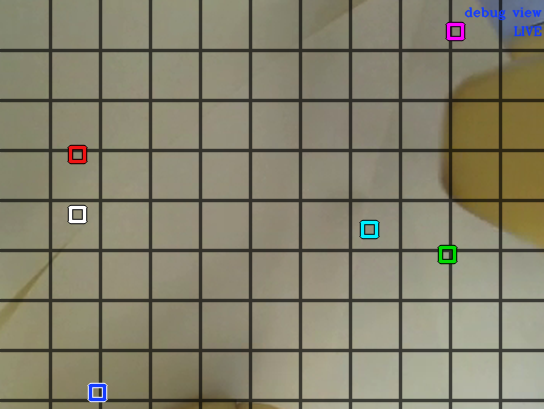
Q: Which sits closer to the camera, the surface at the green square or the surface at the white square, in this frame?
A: surface at the white square
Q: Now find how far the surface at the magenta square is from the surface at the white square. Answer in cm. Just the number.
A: 7.3
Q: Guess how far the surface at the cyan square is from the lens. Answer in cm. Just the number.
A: 10.6
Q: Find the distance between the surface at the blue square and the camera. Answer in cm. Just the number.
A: 7.6
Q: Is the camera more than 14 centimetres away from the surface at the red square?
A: No
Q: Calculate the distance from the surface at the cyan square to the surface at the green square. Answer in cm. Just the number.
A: 1.5
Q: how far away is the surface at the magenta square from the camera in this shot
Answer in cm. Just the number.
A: 10.8
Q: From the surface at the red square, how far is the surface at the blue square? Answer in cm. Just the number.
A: 3.1
